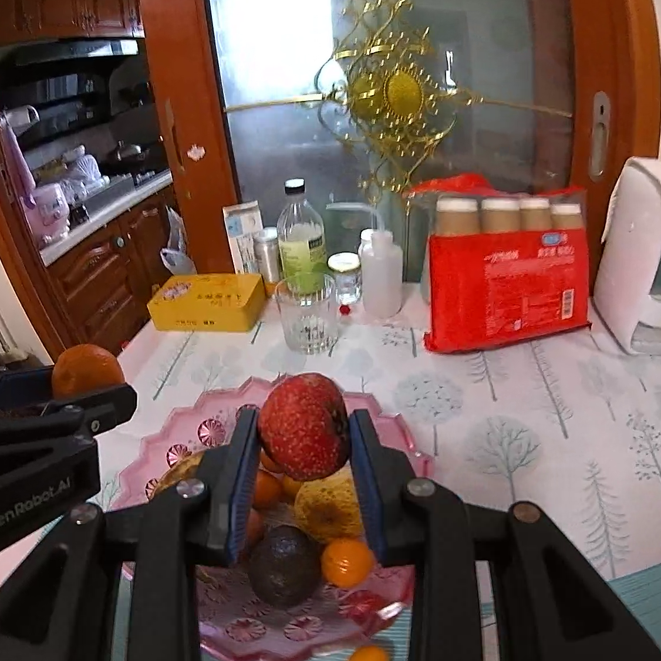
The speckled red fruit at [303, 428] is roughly 1.1 inches across.
